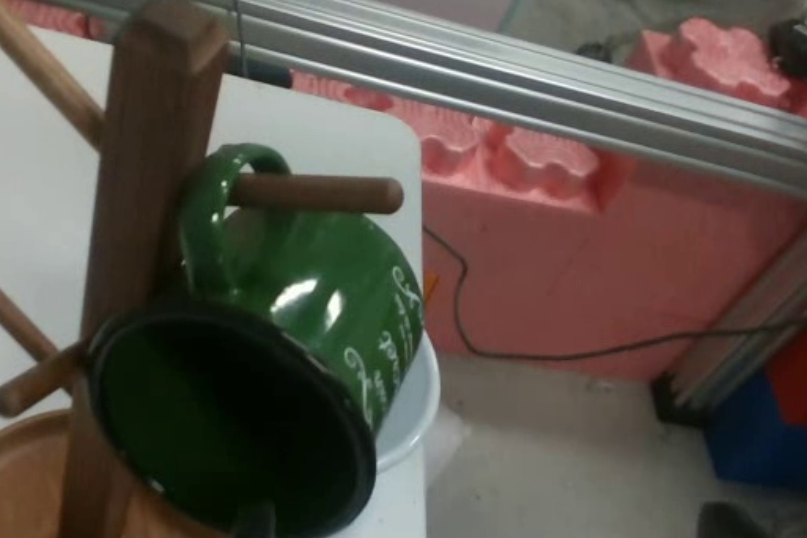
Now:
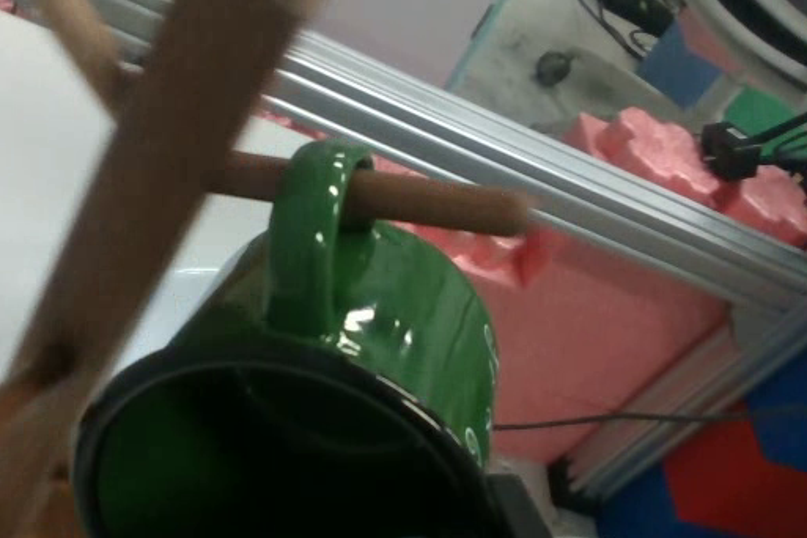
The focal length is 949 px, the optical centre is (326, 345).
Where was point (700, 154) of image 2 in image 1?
[768, 56]
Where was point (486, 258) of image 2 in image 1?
[561, 189]
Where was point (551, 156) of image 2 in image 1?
[609, 82]
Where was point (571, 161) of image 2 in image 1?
[629, 82]
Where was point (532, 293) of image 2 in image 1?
[610, 217]
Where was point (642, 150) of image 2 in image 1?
[706, 60]
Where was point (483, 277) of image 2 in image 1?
[559, 207]
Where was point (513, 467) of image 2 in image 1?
[615, 388]
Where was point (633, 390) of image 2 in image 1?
[727, 300]
